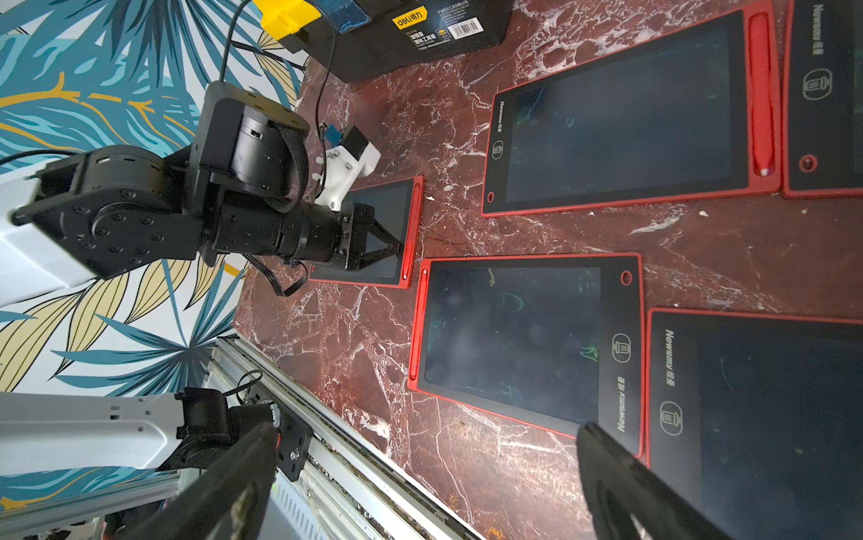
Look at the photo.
1. The length of the small tablet at (526, 345) is what? I need it in m. Just the number.
0.223
2. Could you figure out which of the writing tablet at (756, 420) and the small tablet at (526, 345) is farther away?
small tablet
3. Estimate depth: the stylus at (759, 23). I need it in m. Just the number.
0.228
